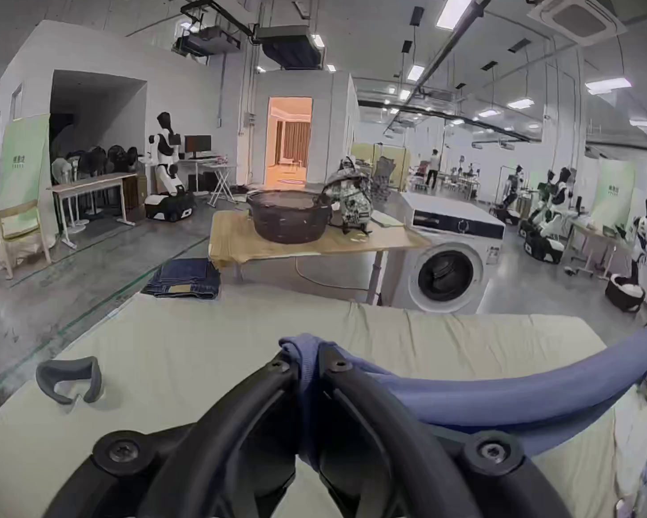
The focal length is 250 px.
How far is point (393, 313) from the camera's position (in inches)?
35.09

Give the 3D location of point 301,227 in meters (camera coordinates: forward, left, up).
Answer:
(0.956, 0.085, 0.120)

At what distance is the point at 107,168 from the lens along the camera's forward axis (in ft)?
9.919

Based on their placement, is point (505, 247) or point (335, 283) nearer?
point (335, 283)

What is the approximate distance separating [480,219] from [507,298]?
164.7 centimetres

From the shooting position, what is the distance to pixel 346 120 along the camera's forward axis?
5479 mm

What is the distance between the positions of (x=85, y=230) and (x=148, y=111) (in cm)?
241.2

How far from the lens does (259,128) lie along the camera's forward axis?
5.679 metres

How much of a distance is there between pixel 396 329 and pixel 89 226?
4112mm

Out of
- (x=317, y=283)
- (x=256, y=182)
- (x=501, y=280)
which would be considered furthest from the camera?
(x=256, y=182)

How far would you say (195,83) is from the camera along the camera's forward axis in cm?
419.9

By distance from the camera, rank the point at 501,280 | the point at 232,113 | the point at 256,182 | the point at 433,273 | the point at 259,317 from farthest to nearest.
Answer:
the point at 256,182 > the point at 232,113 > the point at 501,280 > the point at 433,273 > the point at 259,317

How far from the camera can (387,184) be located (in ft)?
18.768

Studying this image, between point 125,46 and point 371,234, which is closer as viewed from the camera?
point 371,234

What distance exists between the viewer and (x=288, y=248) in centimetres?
92.1

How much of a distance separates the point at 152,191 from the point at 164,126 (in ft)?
5.729

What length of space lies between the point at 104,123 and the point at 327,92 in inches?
202.42

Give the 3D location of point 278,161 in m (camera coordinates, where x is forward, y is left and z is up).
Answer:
(6.363, 1.192, 2.618)

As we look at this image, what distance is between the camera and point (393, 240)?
1.112 m

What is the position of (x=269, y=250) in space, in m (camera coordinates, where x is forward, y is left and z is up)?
(0.887, 0.190, 0.027)

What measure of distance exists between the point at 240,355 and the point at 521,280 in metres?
3.438

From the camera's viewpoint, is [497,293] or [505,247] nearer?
[497,293]

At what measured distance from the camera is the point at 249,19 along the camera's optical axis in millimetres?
2877
